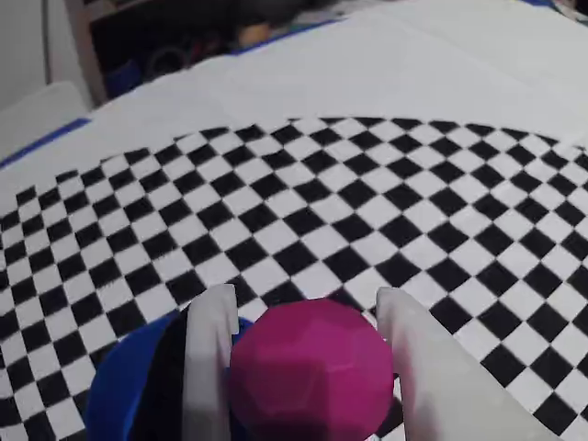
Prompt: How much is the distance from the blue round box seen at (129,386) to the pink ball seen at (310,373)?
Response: 167mm.

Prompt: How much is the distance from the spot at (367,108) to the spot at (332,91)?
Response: 39mm.

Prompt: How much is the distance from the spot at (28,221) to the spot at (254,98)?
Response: 216mm.

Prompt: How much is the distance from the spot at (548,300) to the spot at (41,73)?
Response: 1203mm.

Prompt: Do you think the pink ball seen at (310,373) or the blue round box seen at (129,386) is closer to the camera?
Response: The pink ball.

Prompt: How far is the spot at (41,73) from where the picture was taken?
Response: 1010mm.

